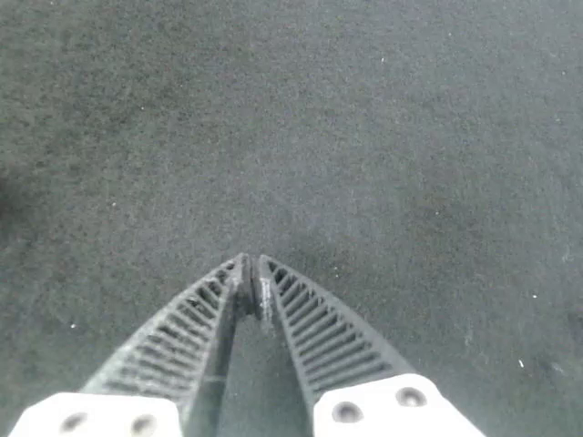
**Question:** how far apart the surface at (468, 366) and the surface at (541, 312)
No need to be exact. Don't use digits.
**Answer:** Five centimetres.

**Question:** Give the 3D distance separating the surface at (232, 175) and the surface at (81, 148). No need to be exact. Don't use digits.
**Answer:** Six centimetres.

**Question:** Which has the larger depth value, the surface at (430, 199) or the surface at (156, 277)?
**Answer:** The surface at (430, 199).

